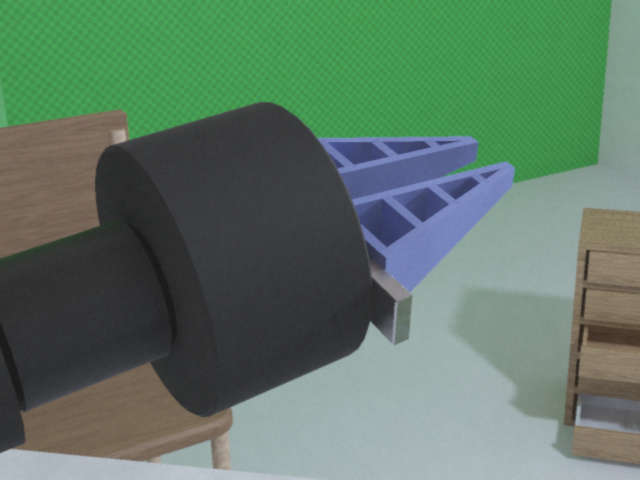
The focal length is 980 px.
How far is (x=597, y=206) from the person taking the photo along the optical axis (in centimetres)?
352.9

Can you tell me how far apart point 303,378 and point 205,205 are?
2254mm

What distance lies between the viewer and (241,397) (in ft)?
0.899

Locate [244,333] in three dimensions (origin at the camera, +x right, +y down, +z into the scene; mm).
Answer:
(-20, 24, 255)

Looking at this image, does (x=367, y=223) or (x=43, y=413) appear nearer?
(x=367, y=223)

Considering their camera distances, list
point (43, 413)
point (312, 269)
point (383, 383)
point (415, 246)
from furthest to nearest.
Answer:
1. point (383, 383)
2. point (43, 413)
3. point (415, 246)
4. point (312, 269)

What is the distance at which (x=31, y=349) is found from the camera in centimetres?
24.9

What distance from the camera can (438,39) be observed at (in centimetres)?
339.1

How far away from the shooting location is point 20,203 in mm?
1627

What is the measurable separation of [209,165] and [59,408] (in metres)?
1.350

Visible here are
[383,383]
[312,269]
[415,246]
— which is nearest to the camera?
[312,269]

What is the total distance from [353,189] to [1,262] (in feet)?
0.377

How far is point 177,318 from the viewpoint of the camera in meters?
0.270

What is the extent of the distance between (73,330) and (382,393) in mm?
2188

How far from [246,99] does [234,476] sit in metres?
2.639

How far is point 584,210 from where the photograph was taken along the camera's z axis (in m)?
2.240

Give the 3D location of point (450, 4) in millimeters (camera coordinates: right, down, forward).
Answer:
(450, -812, 3367)

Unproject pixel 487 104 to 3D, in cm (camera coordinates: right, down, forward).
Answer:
(61.6, -49.8, 359.0)

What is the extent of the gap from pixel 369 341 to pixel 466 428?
0.472 m

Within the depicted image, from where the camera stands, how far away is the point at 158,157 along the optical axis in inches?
10.28

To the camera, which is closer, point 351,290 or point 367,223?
point 351,290

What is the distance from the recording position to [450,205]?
0.303 meters
